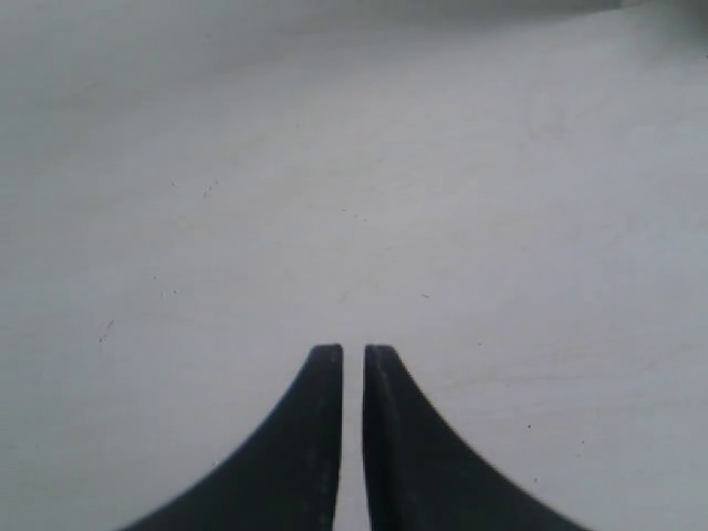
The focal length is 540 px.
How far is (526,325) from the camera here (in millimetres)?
307

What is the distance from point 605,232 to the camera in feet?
0.971

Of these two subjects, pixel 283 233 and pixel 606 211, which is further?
pixel 283 233

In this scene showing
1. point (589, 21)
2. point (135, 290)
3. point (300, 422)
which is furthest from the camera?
point (135, 290)

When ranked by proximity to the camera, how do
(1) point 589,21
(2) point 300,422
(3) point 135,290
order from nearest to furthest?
1. (2) point 300,422
2. (1) point 589,21
3. (3) point 135,290

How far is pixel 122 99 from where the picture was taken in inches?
13.82

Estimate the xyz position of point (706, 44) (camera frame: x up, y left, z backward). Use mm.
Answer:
(100, -181, -281)

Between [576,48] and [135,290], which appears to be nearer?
[576,48]

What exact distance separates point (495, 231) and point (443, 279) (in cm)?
4.0

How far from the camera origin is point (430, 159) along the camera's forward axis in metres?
0.313

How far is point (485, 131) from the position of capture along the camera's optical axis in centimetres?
30.6

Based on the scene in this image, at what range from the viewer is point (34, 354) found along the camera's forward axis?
0.376m

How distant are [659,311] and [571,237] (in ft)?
0.195

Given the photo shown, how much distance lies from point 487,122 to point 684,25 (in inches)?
4.22

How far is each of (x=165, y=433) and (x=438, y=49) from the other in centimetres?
29.4

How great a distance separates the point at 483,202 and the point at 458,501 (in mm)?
257

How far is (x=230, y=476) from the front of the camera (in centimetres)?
6.9

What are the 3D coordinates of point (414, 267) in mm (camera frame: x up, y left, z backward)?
(-15, -37, -318)

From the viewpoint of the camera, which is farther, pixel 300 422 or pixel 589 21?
pixel 589 21

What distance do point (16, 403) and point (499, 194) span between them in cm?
35.3

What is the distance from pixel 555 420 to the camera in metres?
0.307

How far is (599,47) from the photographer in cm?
29.1

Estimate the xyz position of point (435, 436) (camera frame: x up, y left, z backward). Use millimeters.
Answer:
(-29, -12, -81)
